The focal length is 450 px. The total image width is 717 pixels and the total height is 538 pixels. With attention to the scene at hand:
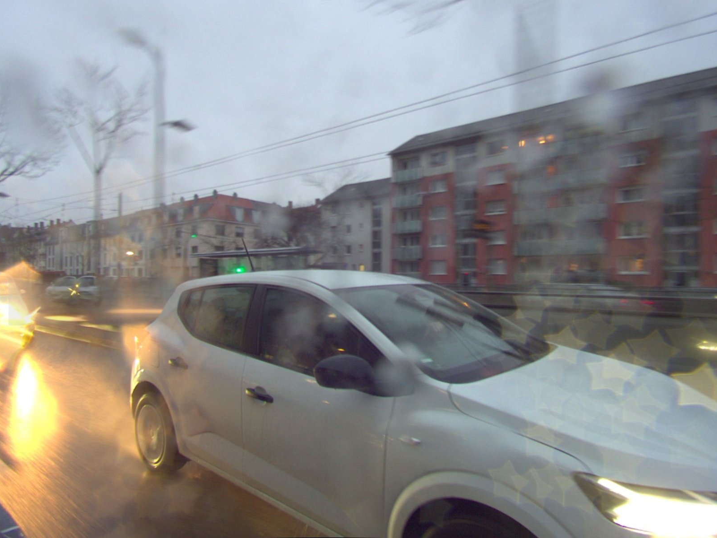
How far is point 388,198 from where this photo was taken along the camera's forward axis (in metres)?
54.5

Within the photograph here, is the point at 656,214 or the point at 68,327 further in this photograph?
the point at 656,214

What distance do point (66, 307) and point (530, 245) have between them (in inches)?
1382

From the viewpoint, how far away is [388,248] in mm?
54379

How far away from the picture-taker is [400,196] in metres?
48.2

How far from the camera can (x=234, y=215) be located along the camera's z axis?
223 ft

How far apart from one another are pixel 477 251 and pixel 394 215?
986 cm

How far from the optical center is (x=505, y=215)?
40.5 meters

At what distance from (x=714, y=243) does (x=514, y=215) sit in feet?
44.2

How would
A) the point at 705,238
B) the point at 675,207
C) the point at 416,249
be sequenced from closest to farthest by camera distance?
the point at 675,207
the point at 705,238
the point at 416,249

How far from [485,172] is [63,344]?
3861 centimetres

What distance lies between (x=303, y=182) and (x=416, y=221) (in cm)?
2745

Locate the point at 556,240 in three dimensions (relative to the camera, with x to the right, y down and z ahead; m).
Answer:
(16.21, -2.32, 37.82)

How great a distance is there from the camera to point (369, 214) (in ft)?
184

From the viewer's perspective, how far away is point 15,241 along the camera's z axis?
52.5 m

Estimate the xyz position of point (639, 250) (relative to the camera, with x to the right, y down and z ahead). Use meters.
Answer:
(20.68, -1.31, 34.52)

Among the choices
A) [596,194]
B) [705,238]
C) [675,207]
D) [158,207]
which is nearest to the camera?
[158,207]

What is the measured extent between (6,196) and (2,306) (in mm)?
11542

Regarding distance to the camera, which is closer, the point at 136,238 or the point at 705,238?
the point at 705,238

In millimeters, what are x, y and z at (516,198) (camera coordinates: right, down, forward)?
(13756, -5945, 39968)

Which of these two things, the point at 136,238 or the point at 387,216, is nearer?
the point at 387,216

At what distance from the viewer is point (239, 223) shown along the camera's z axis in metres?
68.3

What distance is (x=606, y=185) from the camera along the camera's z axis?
35.8 metres
